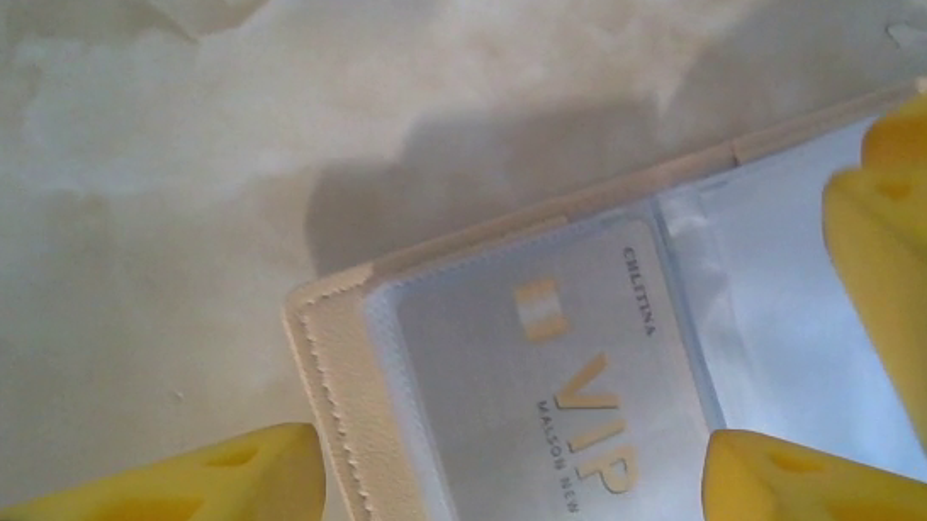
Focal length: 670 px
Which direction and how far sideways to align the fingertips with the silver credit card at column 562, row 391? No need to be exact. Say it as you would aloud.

one centimetre right

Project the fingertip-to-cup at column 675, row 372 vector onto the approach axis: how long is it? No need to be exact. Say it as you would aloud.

cup not visible

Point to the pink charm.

no pink charm visible

